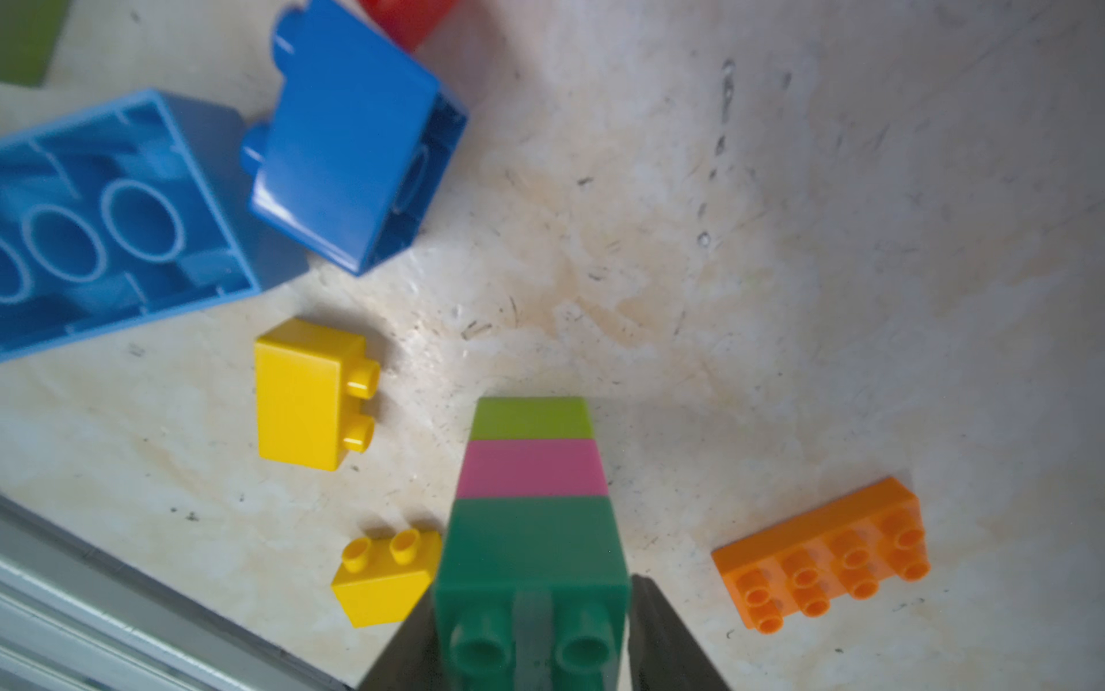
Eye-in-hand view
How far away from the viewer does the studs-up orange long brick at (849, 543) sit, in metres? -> about 0.122 metres
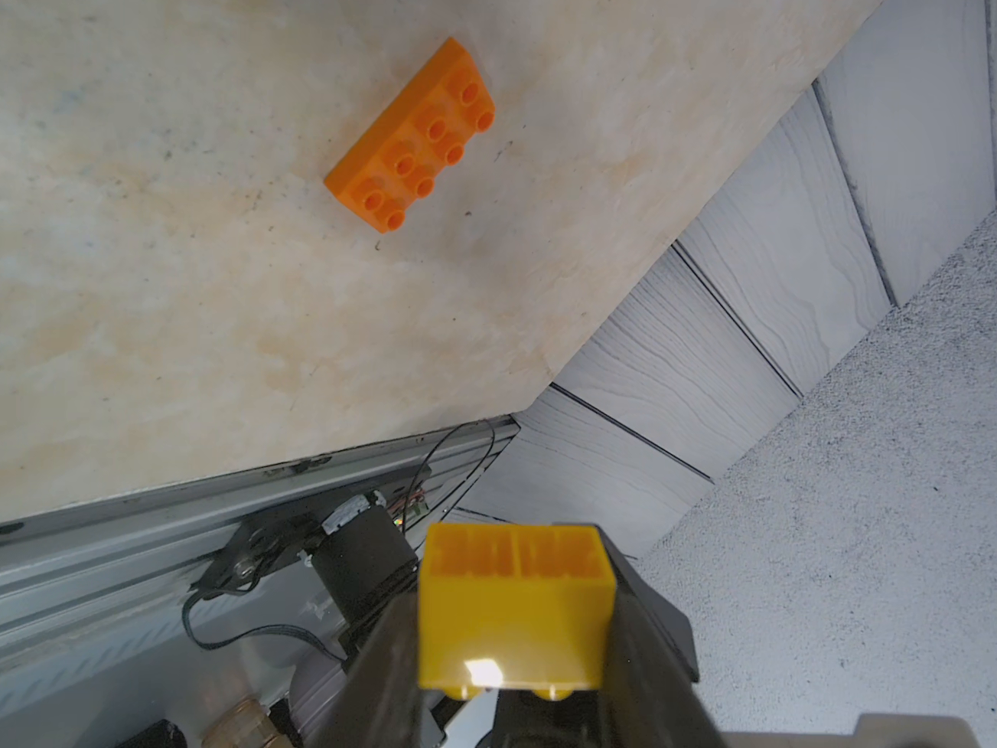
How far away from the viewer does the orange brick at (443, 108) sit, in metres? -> about 0.178 metres
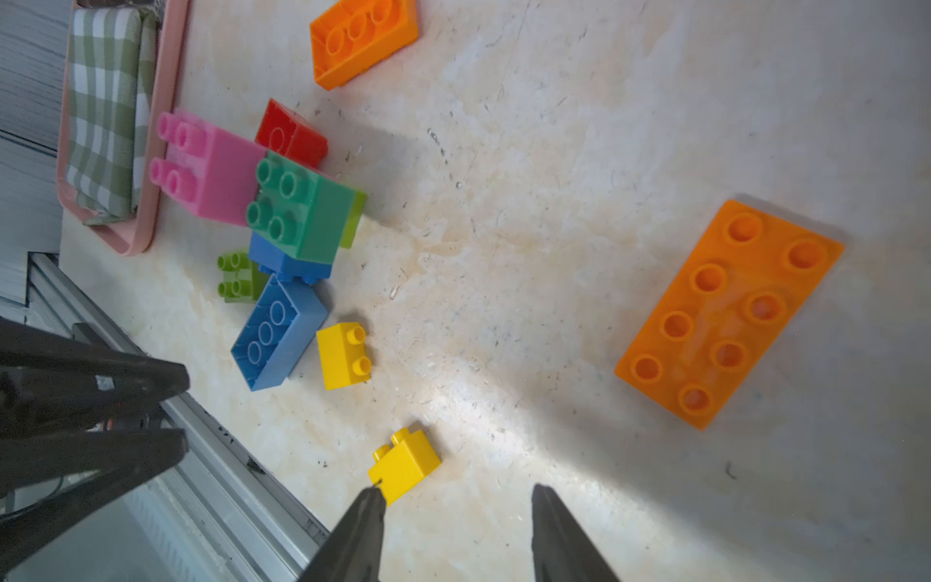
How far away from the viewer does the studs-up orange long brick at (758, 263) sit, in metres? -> about 0.096 metres
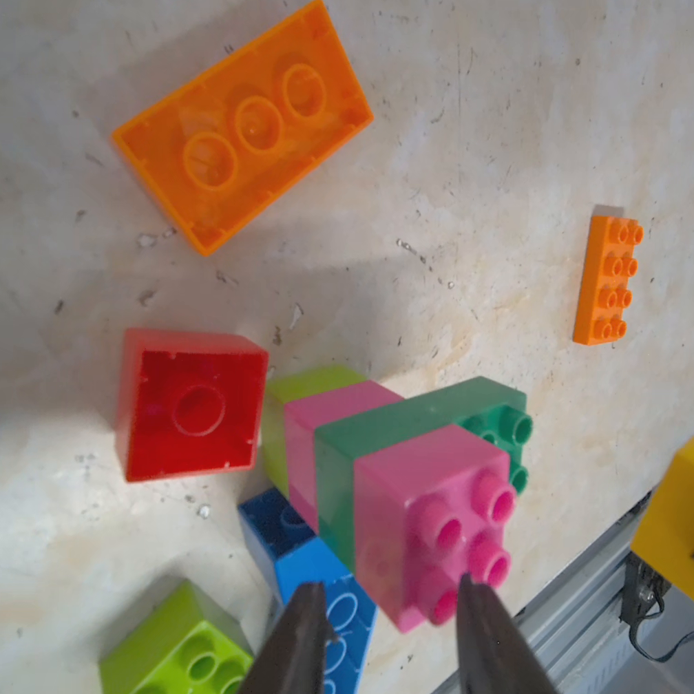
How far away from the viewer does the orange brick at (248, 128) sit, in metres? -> about 0.119 metres
